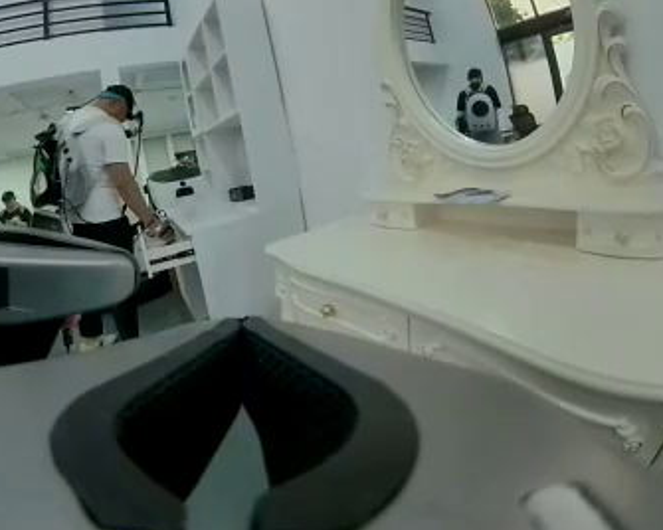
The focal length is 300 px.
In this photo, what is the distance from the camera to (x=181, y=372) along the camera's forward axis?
0.075m

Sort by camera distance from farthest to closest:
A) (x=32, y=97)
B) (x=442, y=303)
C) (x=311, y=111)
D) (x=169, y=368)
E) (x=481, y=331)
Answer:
1. (x=32, y=97)
2. (x=311, y=111)
3. (x=442, y=303)
4. (x=481, y=331)
5. (x=169, y=368)

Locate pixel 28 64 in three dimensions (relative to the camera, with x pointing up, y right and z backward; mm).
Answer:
(1917, -3091, -1567)

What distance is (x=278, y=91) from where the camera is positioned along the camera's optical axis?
127.9 cm

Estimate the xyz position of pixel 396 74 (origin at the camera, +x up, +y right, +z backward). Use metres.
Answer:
(0.518, 0.214, -0.749)

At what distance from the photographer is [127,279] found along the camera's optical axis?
12.1 centimetres

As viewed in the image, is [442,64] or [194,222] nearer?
[442,64]

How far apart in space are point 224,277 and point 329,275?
0.886 m

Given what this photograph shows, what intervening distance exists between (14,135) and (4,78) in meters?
1.426

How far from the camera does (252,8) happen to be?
107.7 centimetres

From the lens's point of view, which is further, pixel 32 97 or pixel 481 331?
pixel 32 97

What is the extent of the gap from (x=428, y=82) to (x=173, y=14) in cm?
351.2

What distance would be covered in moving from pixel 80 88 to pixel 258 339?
4.228 m

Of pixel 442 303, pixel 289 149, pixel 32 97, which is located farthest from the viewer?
pixel 32 97

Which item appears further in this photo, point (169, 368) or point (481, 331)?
point (481, 331)

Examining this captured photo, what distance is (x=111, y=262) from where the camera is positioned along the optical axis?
0.113 meters

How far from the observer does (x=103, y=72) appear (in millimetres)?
2078

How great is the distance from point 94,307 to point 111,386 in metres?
0.077

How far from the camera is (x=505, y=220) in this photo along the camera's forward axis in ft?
2.168

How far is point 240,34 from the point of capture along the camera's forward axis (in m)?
1.085

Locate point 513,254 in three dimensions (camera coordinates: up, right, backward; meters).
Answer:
(0.005, 0.360, -0.595)

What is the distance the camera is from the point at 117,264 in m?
0.116

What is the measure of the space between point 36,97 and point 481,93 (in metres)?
4.496
